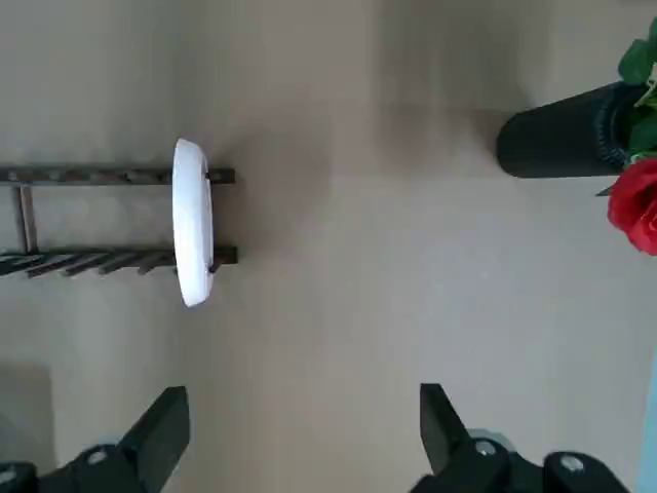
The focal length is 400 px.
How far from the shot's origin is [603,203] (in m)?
0.60

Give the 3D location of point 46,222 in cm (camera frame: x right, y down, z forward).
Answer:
(-37.0, -3.4, 51.5)

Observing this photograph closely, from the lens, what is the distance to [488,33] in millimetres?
546

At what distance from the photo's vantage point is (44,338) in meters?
0.54

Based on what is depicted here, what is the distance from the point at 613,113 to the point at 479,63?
220 millimetres

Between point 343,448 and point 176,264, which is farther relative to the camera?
point 343,448

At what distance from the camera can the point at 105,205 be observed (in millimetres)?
521

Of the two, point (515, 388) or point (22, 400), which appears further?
point (515, 388)

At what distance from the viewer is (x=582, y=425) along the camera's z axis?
2.167ft

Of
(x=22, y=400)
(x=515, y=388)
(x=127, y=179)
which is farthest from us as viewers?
(x=515, y=388)

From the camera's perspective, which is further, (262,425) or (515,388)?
(515,388)

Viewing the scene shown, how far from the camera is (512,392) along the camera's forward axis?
2.084 ft

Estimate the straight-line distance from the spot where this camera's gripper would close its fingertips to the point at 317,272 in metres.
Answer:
0.41

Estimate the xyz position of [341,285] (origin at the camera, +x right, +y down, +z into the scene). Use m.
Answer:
(0.017, 0.053, 0.575)

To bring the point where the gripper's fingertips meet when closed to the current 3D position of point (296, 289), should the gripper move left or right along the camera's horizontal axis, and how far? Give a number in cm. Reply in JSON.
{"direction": "left", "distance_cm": 4.0}

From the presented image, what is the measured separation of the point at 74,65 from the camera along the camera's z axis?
0.49 meters

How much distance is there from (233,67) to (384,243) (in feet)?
1.02

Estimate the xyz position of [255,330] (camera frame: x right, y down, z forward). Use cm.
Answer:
(-10.7, 11.8, 57.0)

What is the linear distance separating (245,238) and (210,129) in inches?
5.95

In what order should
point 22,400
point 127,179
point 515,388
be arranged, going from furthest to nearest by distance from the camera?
point 515,388 > point 22,400 > point 127,179

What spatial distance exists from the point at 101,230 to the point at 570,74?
2.266ft

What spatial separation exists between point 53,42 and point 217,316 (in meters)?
0.40

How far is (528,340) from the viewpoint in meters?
0.62

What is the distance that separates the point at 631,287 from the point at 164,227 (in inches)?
28.33

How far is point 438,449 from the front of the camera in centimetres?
11.2

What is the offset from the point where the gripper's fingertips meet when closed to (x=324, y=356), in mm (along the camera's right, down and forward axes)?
(1, 106, 433)

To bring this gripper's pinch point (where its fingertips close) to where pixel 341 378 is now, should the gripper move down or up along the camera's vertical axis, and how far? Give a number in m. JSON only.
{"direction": "down", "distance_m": 0.141}
